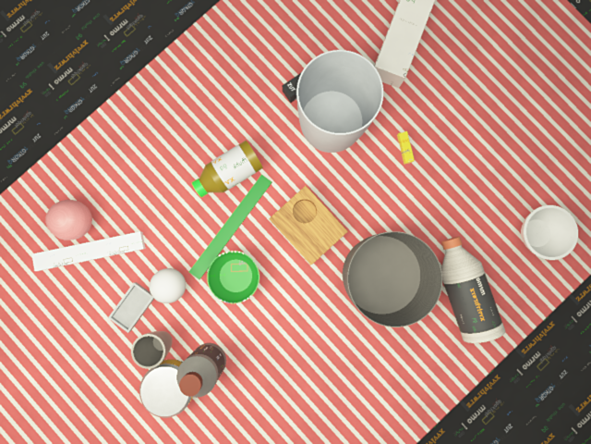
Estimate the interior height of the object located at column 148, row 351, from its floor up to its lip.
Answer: Around 63 mm
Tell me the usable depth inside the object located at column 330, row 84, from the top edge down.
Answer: Around 131 mm
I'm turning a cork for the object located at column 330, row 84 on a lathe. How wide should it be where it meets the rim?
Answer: Around 118 mm
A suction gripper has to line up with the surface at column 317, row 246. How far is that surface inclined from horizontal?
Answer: Around 0 degrees
